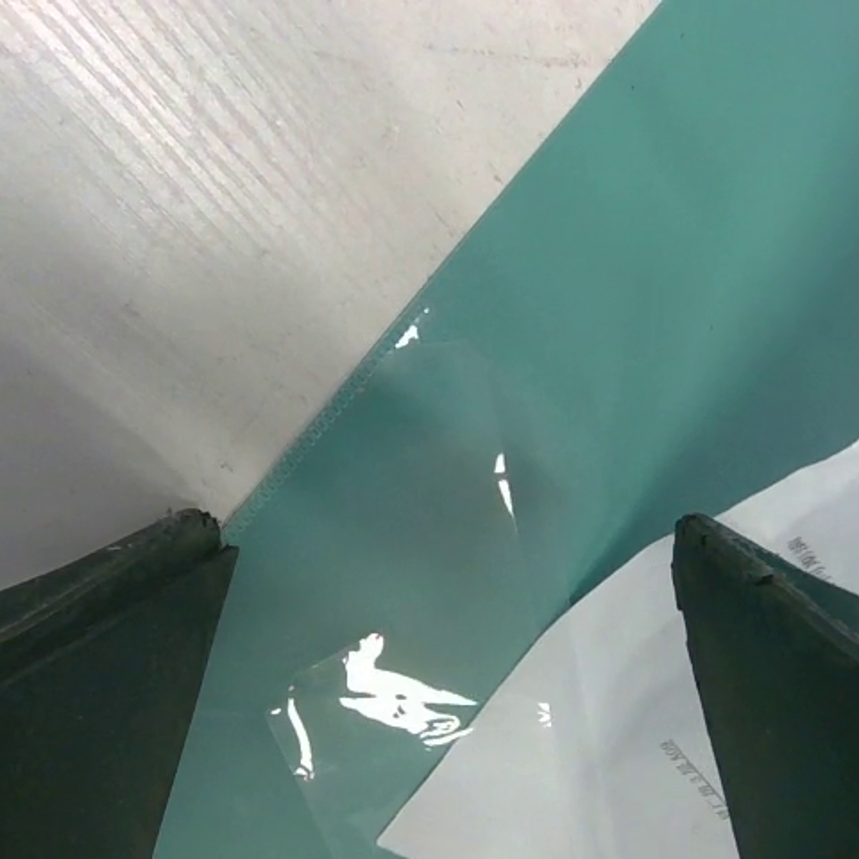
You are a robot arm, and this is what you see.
Work out how far the gripper fingertips are from the glossy sheet located at <722, 281>.
[a] 102mm
[b] 10mm
[c] 47mm
[d] 21mm
-> [a]
